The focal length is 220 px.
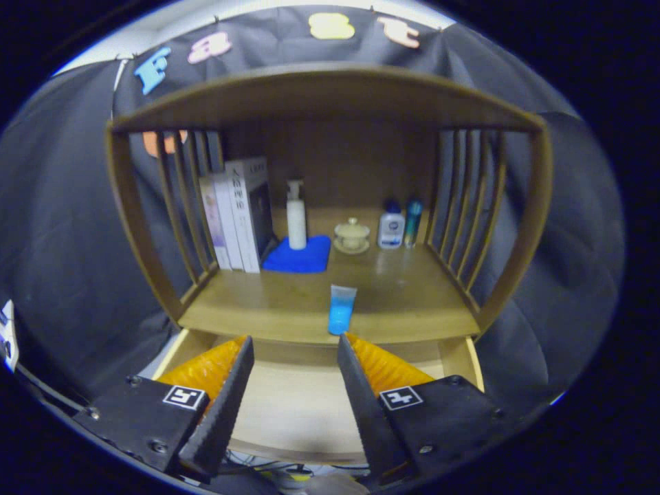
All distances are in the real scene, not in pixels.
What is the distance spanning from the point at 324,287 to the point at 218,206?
276mm

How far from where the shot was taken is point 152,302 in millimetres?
995

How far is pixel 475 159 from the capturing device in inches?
12.25

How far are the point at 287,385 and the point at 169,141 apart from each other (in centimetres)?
106.5

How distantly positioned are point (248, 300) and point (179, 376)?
0.32 m

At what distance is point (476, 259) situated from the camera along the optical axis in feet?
1.13

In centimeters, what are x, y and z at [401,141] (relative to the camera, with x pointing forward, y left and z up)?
(45.8, -18.2, 29.2)

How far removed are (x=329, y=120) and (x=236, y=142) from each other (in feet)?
0.78

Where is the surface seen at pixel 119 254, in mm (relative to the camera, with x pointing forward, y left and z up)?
(758, 1093, -38)

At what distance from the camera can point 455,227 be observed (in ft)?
1.40

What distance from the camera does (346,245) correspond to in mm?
520

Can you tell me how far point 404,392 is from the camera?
0.07 metres

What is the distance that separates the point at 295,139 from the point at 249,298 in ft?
1.37

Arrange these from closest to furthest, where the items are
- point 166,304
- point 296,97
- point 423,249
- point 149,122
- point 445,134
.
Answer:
point 149,122
point 296,97
point 166,304
point 445,134
point 423,249

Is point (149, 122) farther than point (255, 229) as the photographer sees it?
No

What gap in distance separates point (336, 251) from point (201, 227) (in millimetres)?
328

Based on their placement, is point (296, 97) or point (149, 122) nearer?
point (149, 122)

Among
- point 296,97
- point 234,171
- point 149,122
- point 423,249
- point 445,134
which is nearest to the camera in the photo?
point 149,122

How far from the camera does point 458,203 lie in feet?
1.34

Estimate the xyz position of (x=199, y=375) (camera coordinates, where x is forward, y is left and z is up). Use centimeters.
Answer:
(7.7, 6.2, -7.4)

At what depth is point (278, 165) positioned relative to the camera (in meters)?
0.49

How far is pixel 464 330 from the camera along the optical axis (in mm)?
293

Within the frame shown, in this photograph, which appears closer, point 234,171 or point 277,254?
point 234,171
